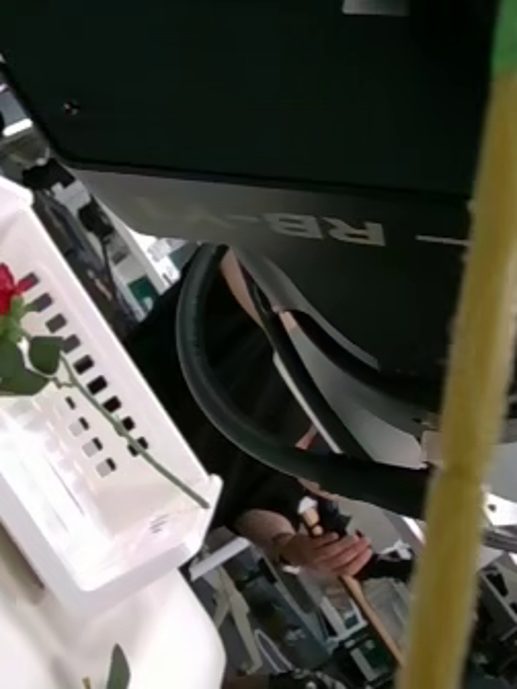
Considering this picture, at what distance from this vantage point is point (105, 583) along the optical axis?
1.863ft

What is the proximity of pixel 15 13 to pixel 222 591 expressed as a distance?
11.570 ft

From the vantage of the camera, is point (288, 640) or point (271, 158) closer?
point (271, 158)

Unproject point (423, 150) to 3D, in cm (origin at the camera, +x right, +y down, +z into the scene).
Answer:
(1.6, -1.8, 7.9)

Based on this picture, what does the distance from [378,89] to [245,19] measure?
17 mm

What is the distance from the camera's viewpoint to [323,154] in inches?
3.22

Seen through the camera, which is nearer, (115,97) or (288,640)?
(115,97)

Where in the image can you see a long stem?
(460, 429)

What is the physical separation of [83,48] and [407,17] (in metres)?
0.035

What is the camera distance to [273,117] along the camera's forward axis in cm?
8.4

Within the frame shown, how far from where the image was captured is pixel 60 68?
90 millimetres

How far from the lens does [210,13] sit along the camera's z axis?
88mm

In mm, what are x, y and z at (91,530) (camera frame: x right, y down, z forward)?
(-157, 175, 740)

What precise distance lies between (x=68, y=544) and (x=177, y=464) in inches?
6.24

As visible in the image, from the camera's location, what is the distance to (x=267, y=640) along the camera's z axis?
12.902 ft

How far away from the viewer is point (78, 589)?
560 millimetres

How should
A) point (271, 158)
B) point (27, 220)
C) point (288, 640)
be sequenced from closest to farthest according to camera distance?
point (271, 158)
point (27, 220)
point (288, 640)

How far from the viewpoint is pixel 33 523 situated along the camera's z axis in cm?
56.2
